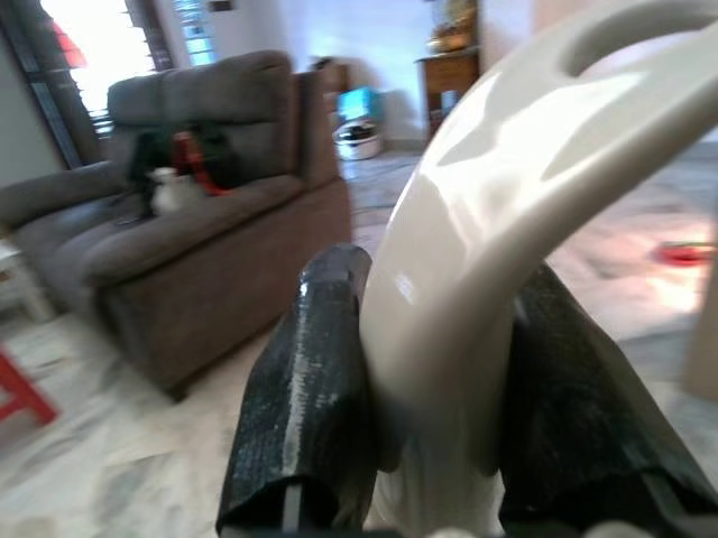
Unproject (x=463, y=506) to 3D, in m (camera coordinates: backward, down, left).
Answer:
(-0.075, 0.040, -0.018)

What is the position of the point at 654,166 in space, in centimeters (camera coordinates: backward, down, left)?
(-7.6, -1.6, -5.0)

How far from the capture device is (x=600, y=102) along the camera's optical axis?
77 millimetres

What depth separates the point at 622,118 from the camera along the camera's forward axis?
7.2 centimetres

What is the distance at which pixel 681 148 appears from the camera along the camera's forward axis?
74mm

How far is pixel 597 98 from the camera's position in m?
0.08

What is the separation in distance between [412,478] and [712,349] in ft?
3.90

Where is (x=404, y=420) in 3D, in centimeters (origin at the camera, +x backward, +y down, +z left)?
(-6.6, 2.3, -0.7)

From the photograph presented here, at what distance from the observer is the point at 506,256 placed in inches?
3.24

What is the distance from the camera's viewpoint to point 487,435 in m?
0.07

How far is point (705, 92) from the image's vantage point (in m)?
0.06

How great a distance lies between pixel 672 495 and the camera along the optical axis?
75 millimetres

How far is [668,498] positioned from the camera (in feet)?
0.24

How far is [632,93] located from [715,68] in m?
0.01
